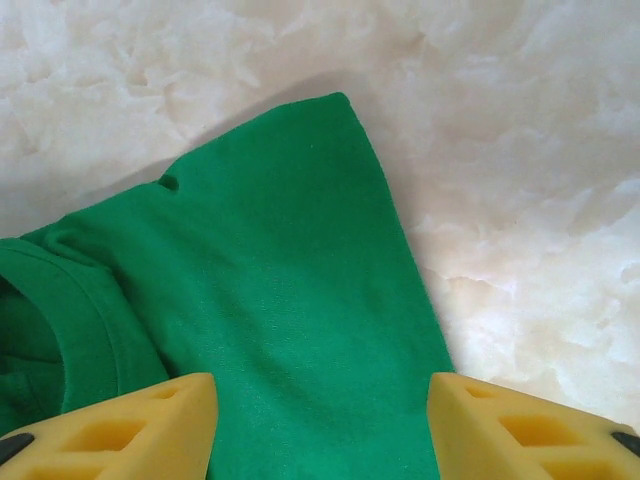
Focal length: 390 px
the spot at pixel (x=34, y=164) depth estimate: 0.244 metres.
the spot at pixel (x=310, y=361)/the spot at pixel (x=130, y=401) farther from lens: The spot at pixel (x=310, y=361).
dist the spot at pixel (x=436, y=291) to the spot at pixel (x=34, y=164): 0.252 metres.
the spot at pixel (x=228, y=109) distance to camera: 0.211 metres.
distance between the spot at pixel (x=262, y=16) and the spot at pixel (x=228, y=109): 0.052 metres.
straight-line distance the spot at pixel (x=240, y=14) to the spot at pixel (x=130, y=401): 0.204 metres.
